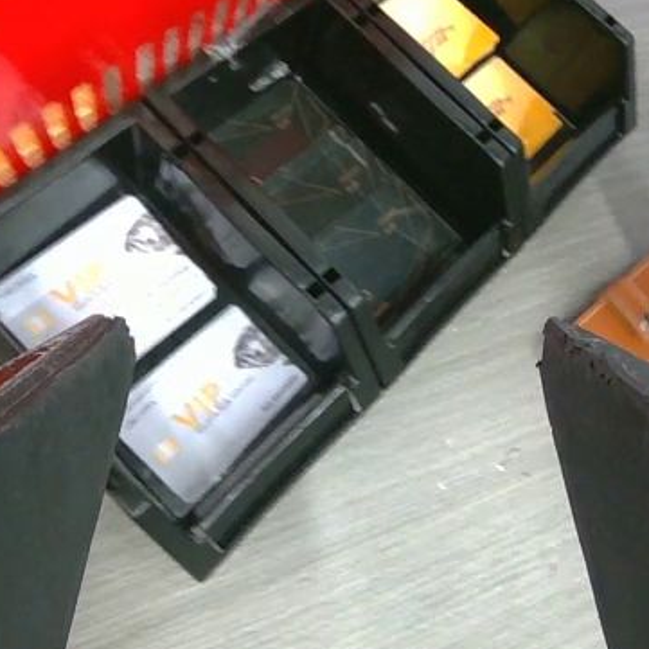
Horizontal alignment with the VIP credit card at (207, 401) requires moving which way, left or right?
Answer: Confirmed: left.
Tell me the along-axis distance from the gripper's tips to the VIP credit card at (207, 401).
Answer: Looks like 8.6 cm.
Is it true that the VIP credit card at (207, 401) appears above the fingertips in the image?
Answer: No.
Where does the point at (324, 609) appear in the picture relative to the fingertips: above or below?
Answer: In the picture, the point at (324, 609) is below the fingertips.
